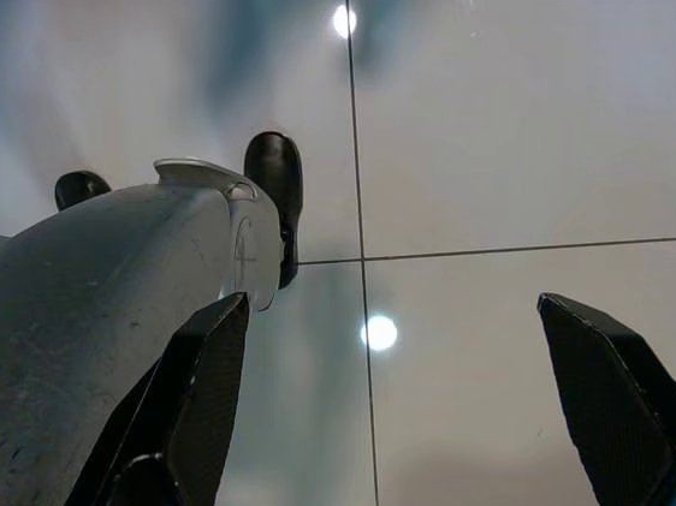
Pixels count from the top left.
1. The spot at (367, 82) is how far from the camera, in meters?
Roughly 0.552 meters.
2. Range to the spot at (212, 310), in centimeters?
Roughly 10.2 centimeters.
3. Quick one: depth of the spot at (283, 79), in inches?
Roughly 22.1 inches.
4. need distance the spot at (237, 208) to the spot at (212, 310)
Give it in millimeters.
Roughly 163 millimeters.
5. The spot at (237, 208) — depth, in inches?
Roughly 10.2 inches.
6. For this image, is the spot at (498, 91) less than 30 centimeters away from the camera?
No.
